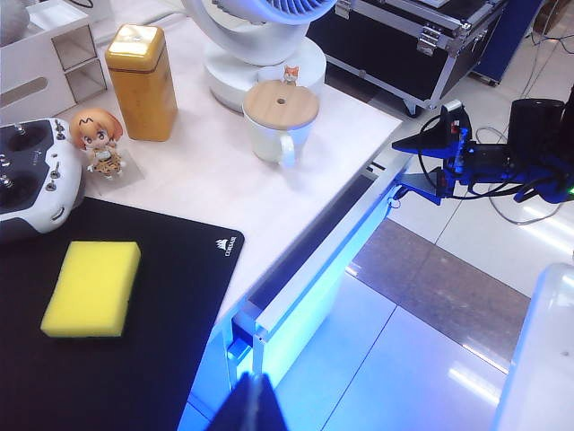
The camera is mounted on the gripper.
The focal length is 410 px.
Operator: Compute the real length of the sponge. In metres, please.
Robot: 0.101
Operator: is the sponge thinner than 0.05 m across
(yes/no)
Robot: No.
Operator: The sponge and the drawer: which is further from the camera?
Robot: drawer
